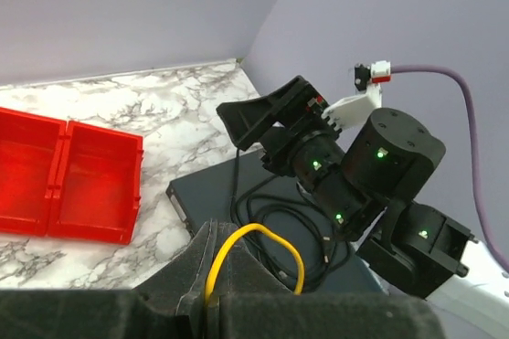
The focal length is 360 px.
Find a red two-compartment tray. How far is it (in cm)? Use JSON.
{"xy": [37, 175], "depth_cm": 58.3}
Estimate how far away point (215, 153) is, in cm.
76.6
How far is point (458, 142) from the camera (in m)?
0.631
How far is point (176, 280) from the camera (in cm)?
8.5
